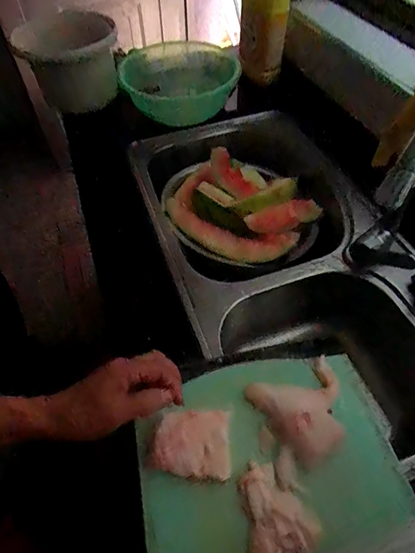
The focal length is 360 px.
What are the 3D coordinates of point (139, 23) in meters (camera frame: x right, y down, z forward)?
(-0.299, -1.113, 1.586)

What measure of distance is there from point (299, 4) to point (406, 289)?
75.1 centimetres

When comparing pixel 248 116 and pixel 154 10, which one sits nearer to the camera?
pixel 248 116

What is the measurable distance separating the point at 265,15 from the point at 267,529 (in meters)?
0.998

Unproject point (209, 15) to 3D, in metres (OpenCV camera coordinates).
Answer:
(0.012, -1.364, 1.885)

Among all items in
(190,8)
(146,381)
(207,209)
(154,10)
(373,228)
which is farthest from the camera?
(190,8)

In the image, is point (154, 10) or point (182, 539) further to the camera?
point (154, 10)

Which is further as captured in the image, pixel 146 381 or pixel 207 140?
pixel 207 140

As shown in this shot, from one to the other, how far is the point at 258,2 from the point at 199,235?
1.907ft

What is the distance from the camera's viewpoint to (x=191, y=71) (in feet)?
3.006

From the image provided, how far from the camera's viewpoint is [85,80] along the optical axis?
91.8cm

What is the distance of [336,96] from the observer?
95.1 centimetres

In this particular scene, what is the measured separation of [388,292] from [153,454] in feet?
1.538

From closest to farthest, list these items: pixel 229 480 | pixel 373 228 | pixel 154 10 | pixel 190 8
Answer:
pixel 229 480 < pixel 373 228 < pixel 154 10 < pixel 190 8

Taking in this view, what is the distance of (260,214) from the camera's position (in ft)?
2.438

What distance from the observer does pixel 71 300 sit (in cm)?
104.3

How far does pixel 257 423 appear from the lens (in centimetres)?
44.5

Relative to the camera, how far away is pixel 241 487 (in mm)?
407

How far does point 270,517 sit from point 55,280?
2.532 ft

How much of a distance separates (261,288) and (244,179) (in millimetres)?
389

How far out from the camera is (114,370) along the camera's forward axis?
36.0 centimetres

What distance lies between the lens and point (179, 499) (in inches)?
15.63

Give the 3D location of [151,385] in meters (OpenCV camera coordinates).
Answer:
(-0.057, 0.111, 0.367)
